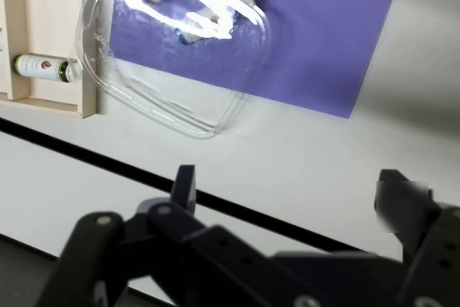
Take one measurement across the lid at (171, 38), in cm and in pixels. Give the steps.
Actual size ≈ 18.7 cm
Edges: (84, 1), (256, 75)
Size in the image = √((256 − 84)² + (75 − 1)²) = 187 px
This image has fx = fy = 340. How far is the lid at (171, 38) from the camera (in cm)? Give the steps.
Distance = focal length × actual size / size in the image = 340 × 18.7 / 187 = 34.0 cm
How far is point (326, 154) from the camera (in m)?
0.349
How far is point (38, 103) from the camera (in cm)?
38.3
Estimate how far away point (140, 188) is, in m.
0.407
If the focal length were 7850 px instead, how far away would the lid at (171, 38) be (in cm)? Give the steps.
Distance = focal length × actual size / size in the image = 7850 × 18.7 / 187 = 785.0 cm
